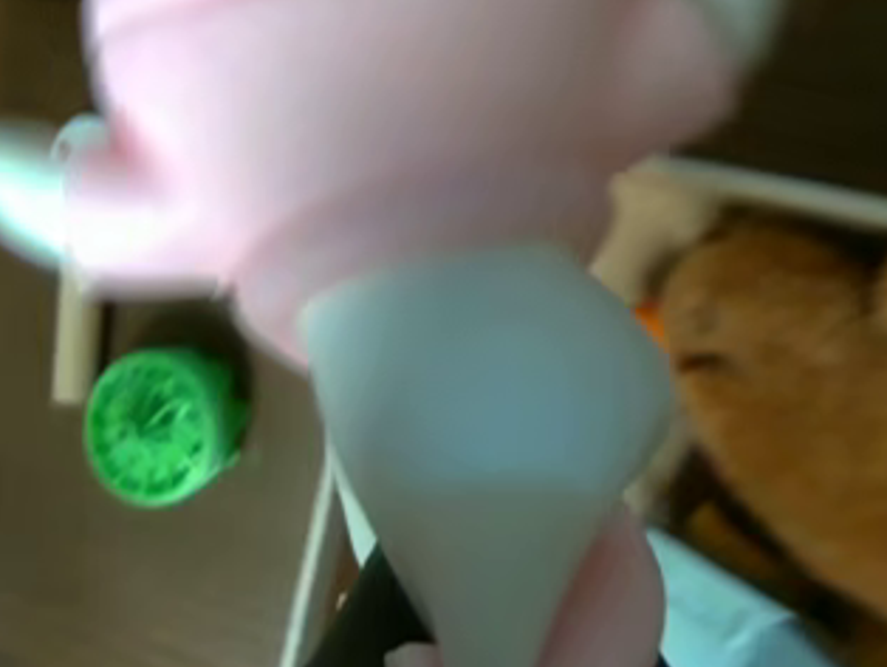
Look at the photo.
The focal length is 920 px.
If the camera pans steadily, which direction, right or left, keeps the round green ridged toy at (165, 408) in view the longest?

Left.

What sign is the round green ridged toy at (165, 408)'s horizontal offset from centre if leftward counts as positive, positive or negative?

Positive.

